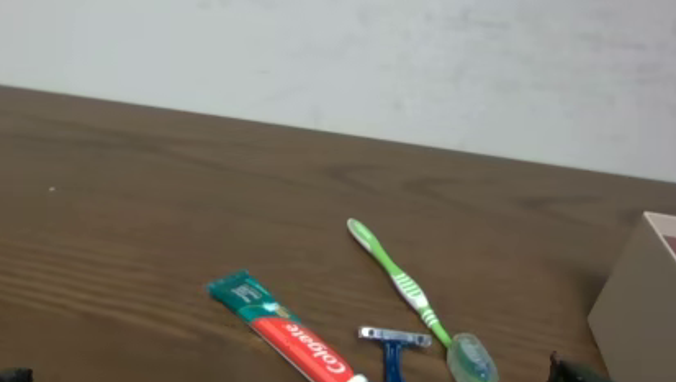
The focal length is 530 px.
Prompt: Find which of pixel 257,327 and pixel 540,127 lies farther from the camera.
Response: pixel 540,127

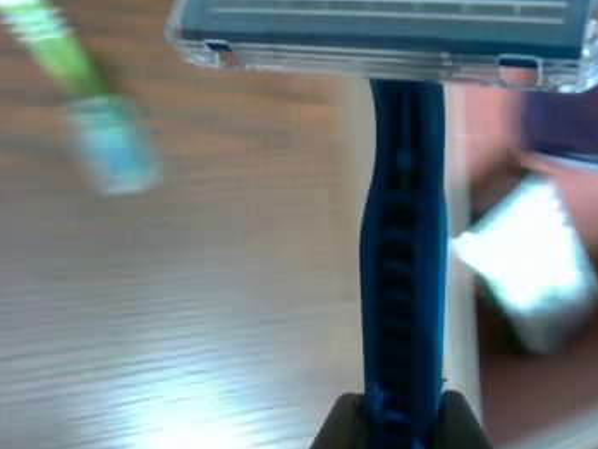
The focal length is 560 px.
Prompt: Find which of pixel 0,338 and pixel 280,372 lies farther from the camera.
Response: pixel 280,372

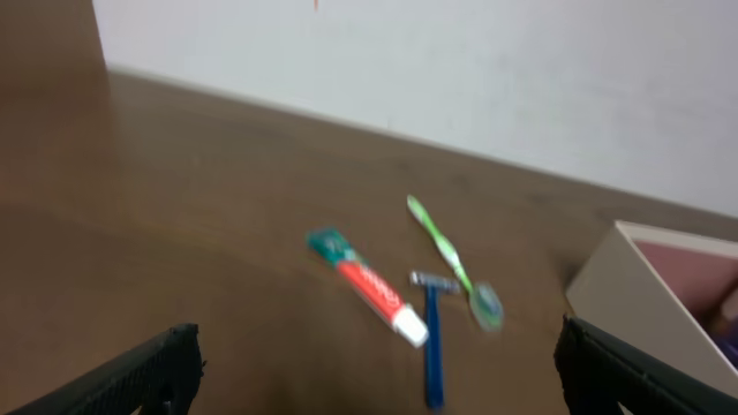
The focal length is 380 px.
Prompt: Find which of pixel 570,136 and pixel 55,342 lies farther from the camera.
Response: pixel 570,136

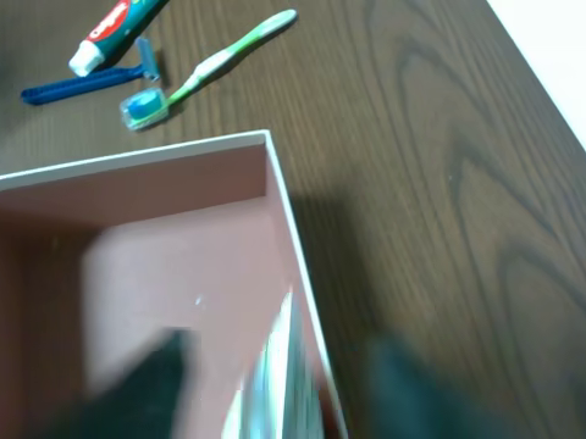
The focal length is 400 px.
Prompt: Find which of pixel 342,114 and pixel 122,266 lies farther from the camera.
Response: pixel 342,114

